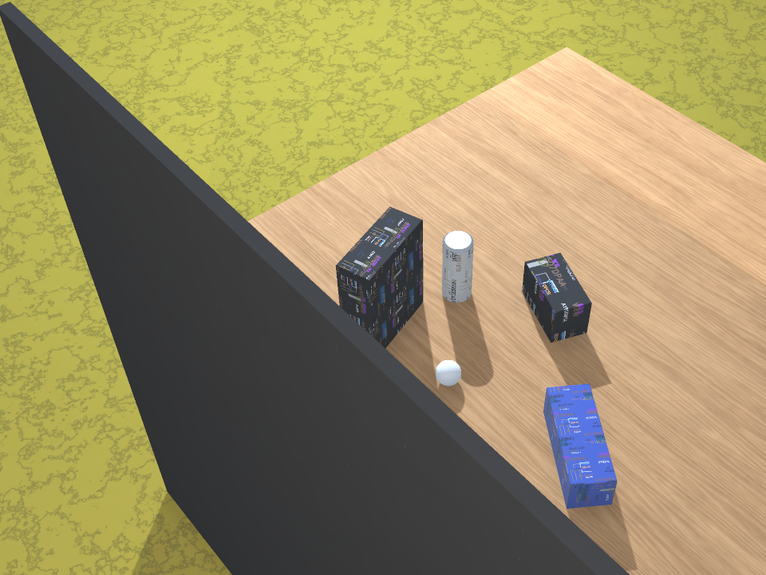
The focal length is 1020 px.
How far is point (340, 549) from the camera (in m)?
1.390
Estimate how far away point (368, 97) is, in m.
3.338
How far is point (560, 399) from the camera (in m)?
1.588
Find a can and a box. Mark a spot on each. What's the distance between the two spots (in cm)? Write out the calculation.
Can: pixel (457, 266), depth ≈ 174.8 cm
Box: pixel (556, 297), depth ≈ 171.7 cm
Offset in the image plane ≈ 17.2 cm
Depth offset = 174.8 − 171.7 = 3.1 cm
Total distance = √(offset in the image plane² + depth offset²) = √(17.2² + 3.1²) = 17.5 cm
